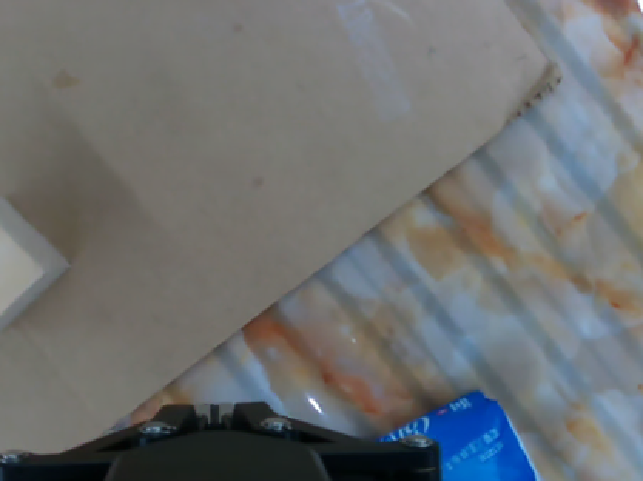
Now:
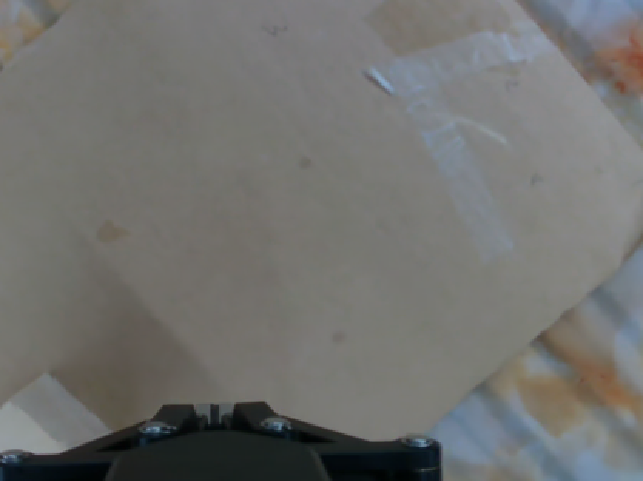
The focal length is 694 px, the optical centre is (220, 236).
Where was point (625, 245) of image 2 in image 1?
[505, 114]
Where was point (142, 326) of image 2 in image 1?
[86, 163]
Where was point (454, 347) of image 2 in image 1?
[352, 194]
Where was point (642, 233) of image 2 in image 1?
[521, 104]
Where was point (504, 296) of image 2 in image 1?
[398, 153]
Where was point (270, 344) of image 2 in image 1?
[195, 184]
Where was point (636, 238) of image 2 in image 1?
[515, 108]
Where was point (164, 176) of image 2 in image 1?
[111, 33]
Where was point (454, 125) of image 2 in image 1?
[364, 1]
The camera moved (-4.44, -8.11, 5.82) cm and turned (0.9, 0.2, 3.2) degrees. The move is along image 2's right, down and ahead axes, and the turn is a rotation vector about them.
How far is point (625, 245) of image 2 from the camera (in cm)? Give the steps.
In image 1: (505, 114)
Lens distortion: small
Without the rotation = (505, 114) rotated by (-0.9, -0.2, -3.2) degrees = (494, 110)
Shift in y = 110 - 245 = -135 px
Pixels from centre = 110 - 236 = -126 px
Depth = (focal length * move down - pixels from centre * move ahead) / shift = (694 * (-8.11) - (-126) * 5.82) / (-135) = (-5628.34 - (-733.32)) / (-135) = -4895.02 / (-135) = 36.3 cm
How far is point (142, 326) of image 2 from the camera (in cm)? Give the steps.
In image 1: (86, 163)
Lens distortion: small
Without the rotation = (86, 163) rotated by (-0.9, -0.2, -3.2) degrees = (80, 182)
Shift in y = 182 - 326 = -144 px
Pixels from centre = 182 - 236 = -54 px
Depth = (focal length * move down - pixels from centre * move ahead) / shift = (694 * (-8.11) - (-54) * 5.82) / (-144) = (-5628.34 - (-314.28)) / (-144) = -5314.06 / (-144) = 36.9 cm
